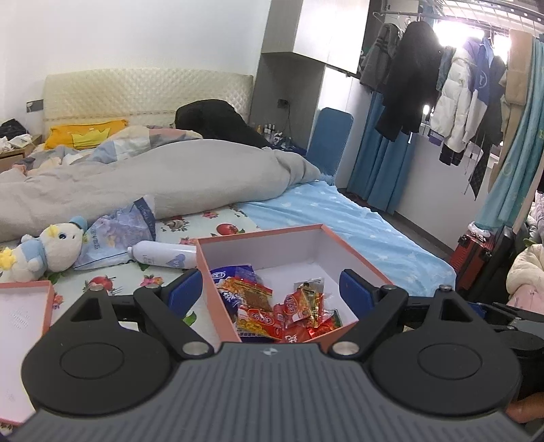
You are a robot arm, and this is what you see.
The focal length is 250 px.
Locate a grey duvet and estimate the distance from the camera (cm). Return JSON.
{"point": [152, 180], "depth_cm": 81.2}
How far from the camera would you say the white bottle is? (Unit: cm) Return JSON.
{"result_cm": 56.3}
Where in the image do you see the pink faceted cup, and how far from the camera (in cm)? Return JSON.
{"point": null, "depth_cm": null}
